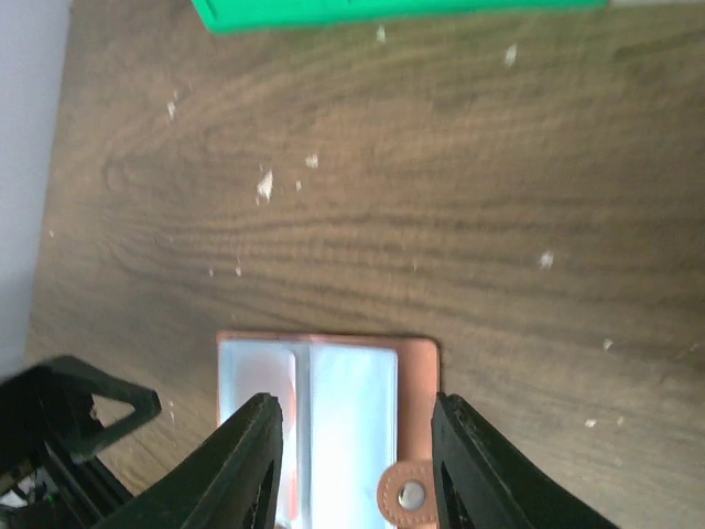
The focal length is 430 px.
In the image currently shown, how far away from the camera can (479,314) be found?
17.5 centimetres

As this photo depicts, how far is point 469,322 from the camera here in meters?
0.177

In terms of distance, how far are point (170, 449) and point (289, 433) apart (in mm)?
153

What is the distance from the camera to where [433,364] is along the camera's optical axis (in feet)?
0.605

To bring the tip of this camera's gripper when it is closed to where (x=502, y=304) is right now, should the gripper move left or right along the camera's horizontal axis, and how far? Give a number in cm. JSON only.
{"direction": "right", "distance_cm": 5.9}

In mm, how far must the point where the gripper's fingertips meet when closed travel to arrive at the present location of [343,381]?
110

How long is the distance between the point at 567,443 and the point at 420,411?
0.060 metres

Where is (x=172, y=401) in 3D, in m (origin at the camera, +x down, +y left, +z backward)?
(0.105, 0.136, -0.326)

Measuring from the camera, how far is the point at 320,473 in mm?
207

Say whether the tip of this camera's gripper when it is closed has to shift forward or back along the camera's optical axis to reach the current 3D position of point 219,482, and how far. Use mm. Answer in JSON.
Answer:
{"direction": "back", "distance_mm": 36}

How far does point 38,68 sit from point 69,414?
0.606 meters

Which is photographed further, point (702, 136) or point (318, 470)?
point (318, 470)

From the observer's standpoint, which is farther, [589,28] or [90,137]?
[90,137]

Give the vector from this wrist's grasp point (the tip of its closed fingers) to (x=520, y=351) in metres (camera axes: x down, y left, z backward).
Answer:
(-0.001, -0.063, -0.068)

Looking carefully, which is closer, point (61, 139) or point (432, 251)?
point (432, 251)

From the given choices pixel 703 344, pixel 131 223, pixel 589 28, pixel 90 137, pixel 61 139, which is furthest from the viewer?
pixel 61 139

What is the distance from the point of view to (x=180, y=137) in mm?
354

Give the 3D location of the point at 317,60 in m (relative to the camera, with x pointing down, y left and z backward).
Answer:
(-0.120, 0.019, -0.252)

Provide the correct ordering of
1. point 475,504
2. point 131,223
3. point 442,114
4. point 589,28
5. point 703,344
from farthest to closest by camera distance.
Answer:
1. point 131,223
2. point 442,114
3. point 589,28
4. point 703,344
5. point 475,504

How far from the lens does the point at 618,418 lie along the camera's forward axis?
14.1 centimetres

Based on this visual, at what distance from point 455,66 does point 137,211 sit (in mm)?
321

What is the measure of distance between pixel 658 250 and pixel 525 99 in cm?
7.5

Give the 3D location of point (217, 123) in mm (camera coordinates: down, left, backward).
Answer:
(-104, 99, -318)

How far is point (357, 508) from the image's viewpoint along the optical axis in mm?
189

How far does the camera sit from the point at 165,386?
335 millimetres

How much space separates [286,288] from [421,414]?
0.352ft

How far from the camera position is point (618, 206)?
14.6 cm
